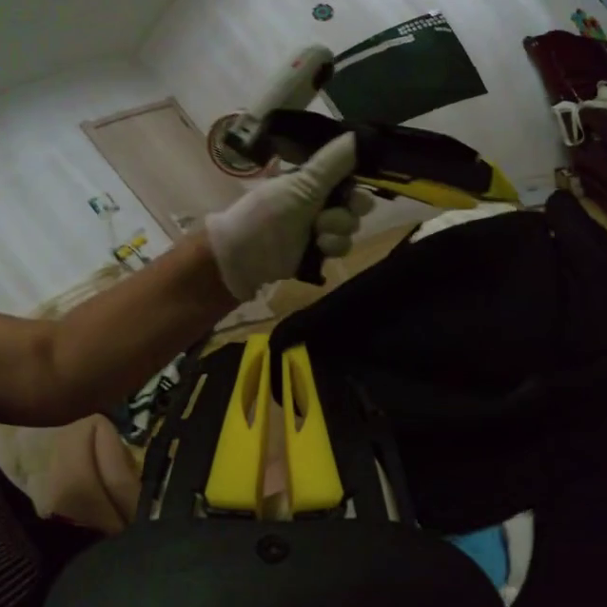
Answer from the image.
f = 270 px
> What's the depth of pixel (x=94, y=138) in this frame? (Unit: m)
The camera is separated from pixel (x=94, y=138) by 2.14 metres.
> From where this photo was taken, how far away is pixel (x=139, y=143)? (Unit: m)
Pixel (x=139, y=143) is at a depth of 2.55 metres.
> Compared with pixel (x=138, y=175), is pixel (x=258, y=533) closer to the camera?
Yes.
> Say the depth of pixel (x=97, y=172). (Unit: m)
Pixel (x=97, y=172) lies at roughly 2.17 metres from the camera.
> If I'm looking through this camera, how far away is pixel (x=97, y=156)? (Unit: m)
From the lens, pixel (x=97, y=156) is about 2.17 metres away.
> Estimate how far from the lens pixel (x=124, y=179) is. (Unit: m)
The camera is separated from pixel (x=124, y=179) by 2.39 metres.
